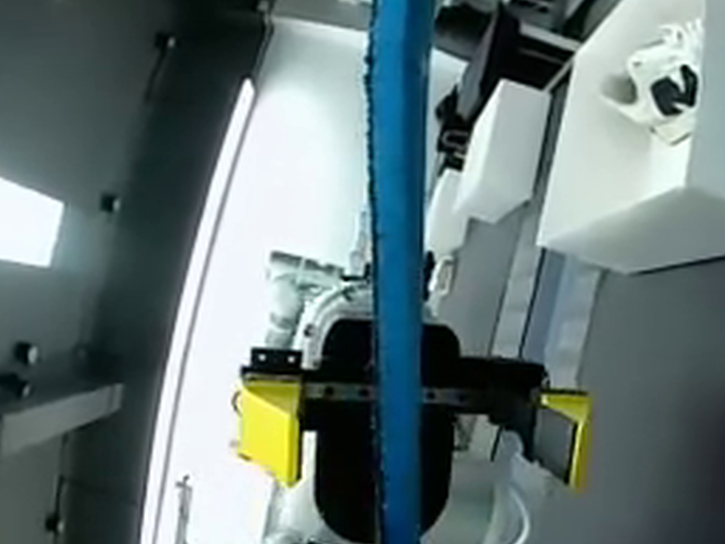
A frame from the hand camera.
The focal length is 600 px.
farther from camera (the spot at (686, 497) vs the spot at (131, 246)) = the spot at (131, 246)
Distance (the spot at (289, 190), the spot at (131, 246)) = 4.7 ft
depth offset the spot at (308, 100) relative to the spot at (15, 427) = 6.1 ft
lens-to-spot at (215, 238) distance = 15.9 ft
